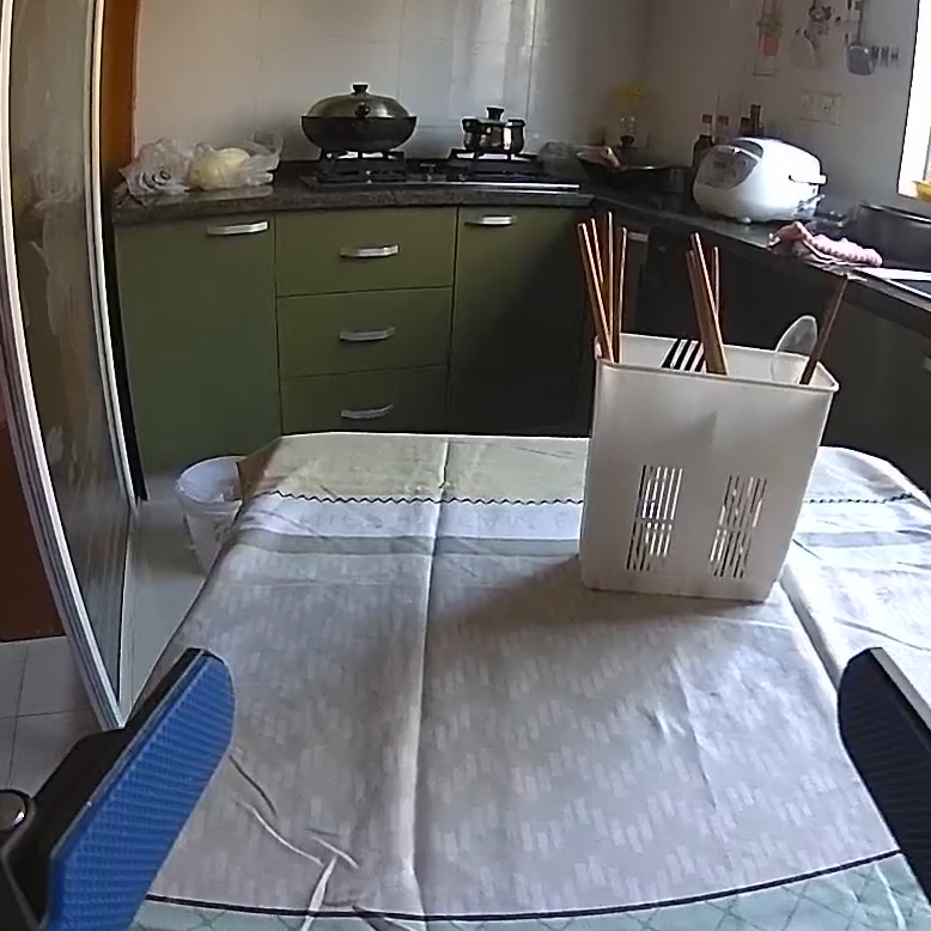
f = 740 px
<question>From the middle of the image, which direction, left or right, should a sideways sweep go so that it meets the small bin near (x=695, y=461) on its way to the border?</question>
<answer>right</answer>
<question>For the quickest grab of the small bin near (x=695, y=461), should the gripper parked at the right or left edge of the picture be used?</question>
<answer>right</answer>
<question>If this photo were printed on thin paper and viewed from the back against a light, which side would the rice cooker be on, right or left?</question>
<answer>left</answer>
